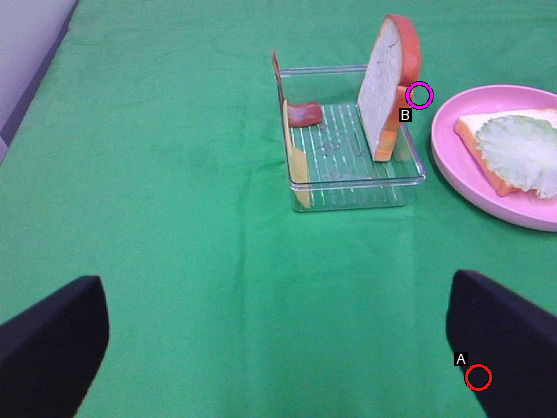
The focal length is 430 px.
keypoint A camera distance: 4.2 in
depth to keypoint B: 22.5 in
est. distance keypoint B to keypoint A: 20.3 in
